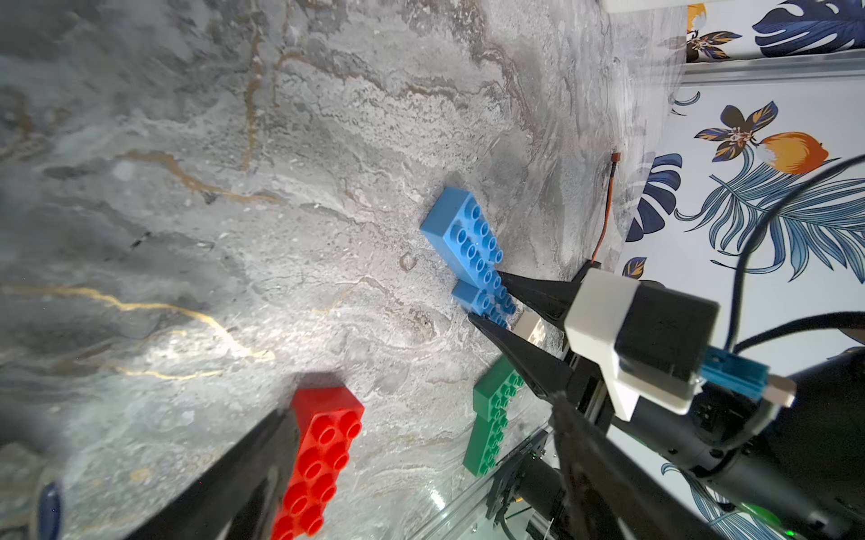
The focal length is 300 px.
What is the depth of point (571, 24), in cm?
23.9
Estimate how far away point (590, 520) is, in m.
0.08
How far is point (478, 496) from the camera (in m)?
0.40
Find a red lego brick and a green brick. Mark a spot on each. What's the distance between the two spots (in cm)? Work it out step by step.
Red lego brick: at (329, 411), depth ≈ 14.2 cm
Green brick: at (488, 432), depth ≈ 31.0 cm
Gap across the image ≈ 14.9 cm
Depth gap = 31.0 − 14.2 = 16.8 cm
Distance = √(gap across the image² + depth gap²) = √(14.9² + 16.8²) = 22.5 cm
